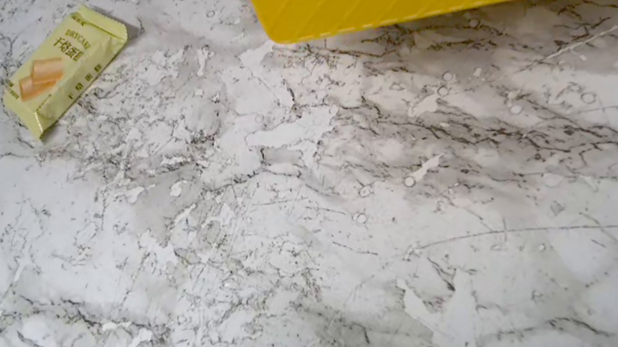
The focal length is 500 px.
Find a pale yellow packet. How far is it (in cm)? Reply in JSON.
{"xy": [88, 38], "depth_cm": 31.9}
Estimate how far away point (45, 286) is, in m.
0.264
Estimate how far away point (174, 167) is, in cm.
27.4
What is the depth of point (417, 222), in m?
0.219
